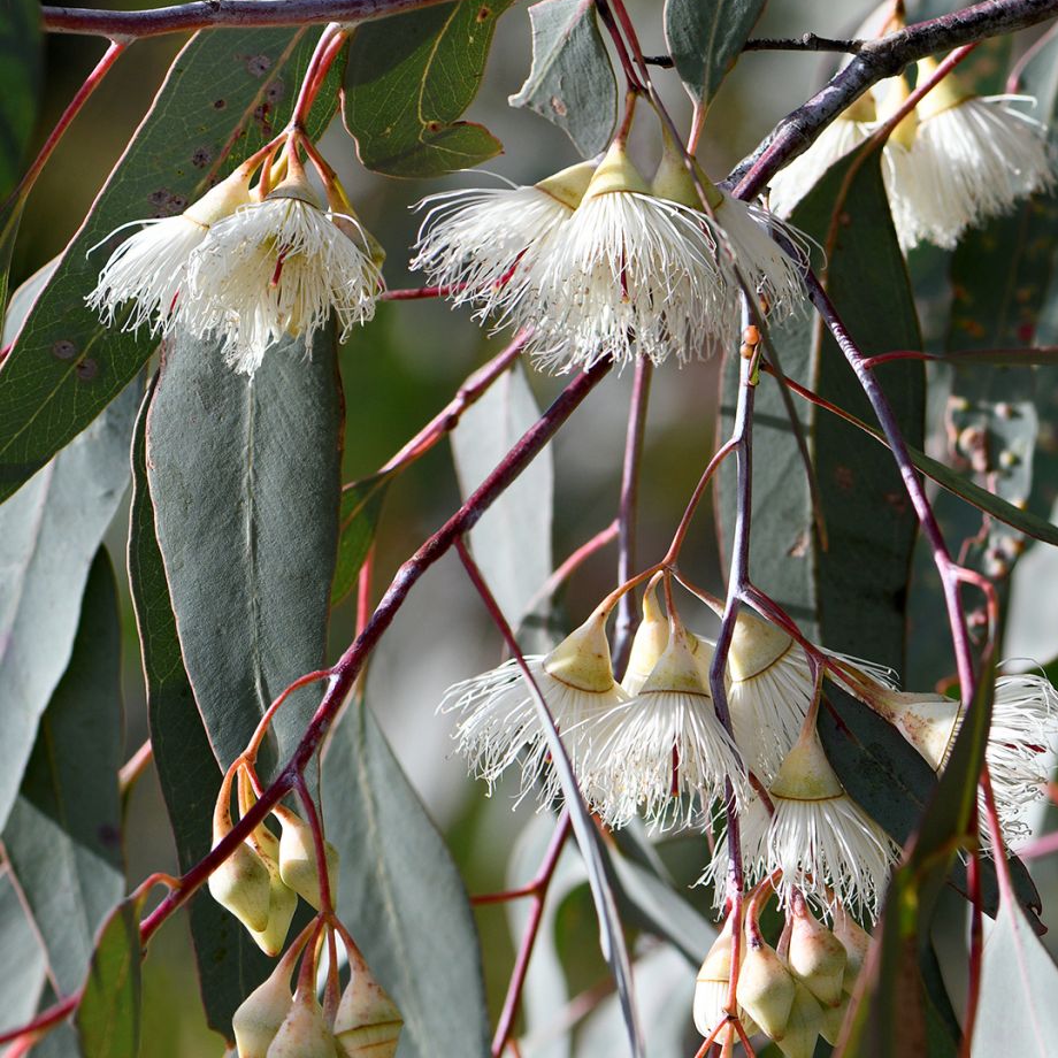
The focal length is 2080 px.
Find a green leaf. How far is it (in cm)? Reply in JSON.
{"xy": [184, 757], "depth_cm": 32.8}
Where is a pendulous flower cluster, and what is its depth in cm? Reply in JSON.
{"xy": [761, 754], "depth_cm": 28.2}
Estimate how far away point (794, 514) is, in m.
0.356
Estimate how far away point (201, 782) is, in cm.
32.8
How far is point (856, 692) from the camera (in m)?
0.277
